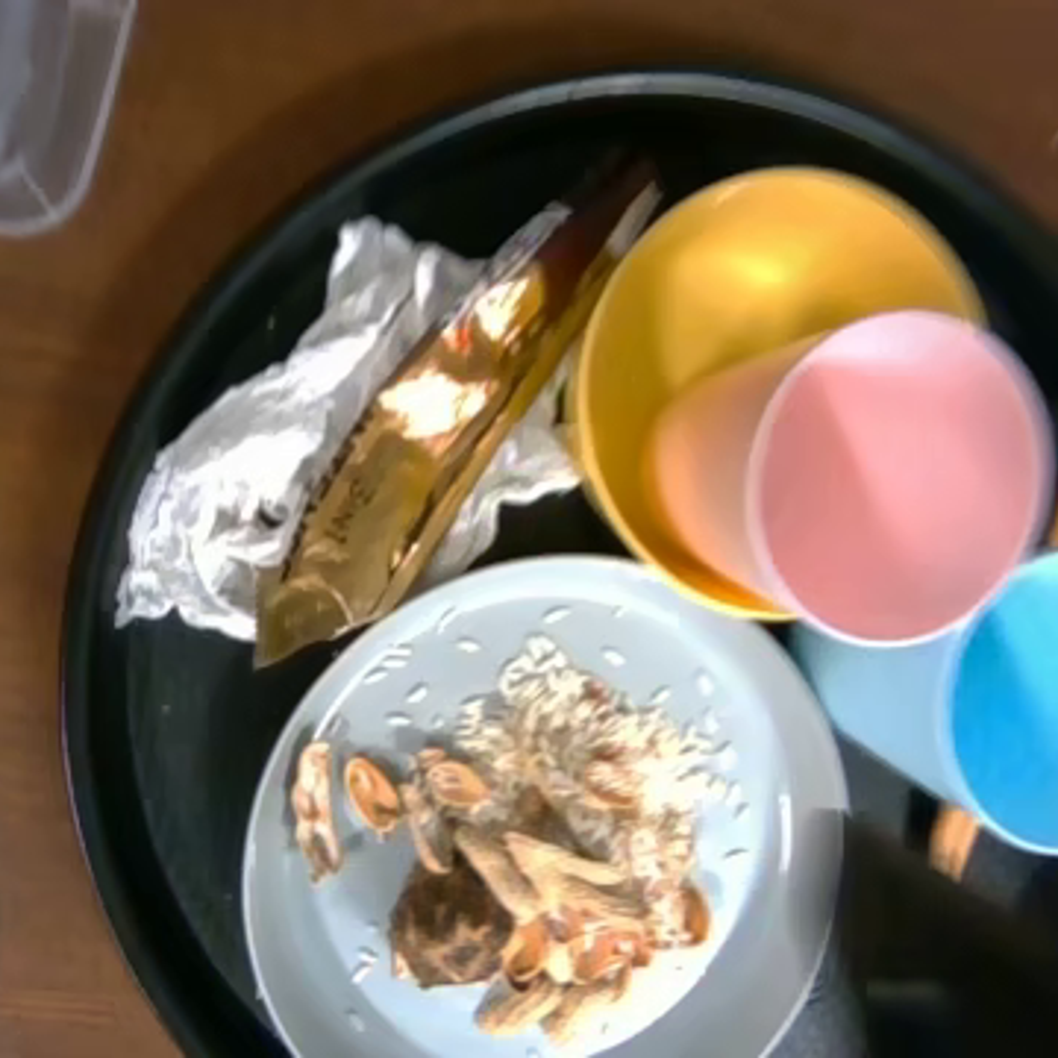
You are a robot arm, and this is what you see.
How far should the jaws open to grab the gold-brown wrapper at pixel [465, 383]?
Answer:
About 3.6 cm.
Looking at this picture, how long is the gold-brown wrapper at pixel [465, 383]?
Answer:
About 15.6 cm.
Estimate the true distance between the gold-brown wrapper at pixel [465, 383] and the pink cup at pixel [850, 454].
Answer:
About 9.9 cm.
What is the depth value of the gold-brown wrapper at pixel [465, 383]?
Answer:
About 26.1 cm.
